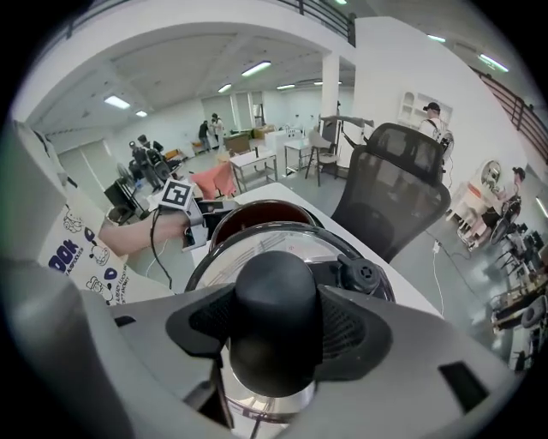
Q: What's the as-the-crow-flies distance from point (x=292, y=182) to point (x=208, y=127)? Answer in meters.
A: 5.80 m.
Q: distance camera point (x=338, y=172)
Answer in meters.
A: 2.19 m.
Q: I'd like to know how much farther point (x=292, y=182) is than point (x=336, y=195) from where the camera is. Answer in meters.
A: 0.35 m.
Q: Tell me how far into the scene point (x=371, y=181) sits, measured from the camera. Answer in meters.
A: 0.56 m.
